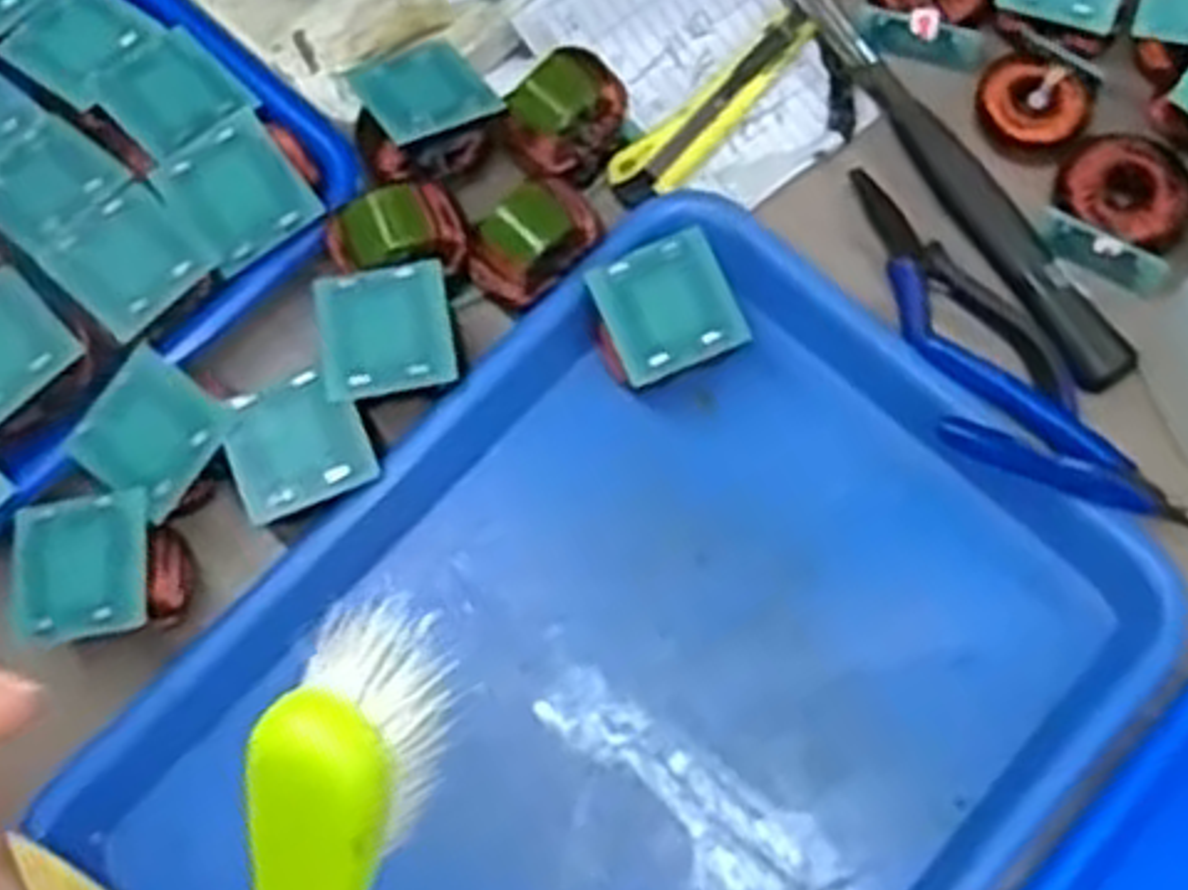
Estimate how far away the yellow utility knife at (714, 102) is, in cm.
62.2
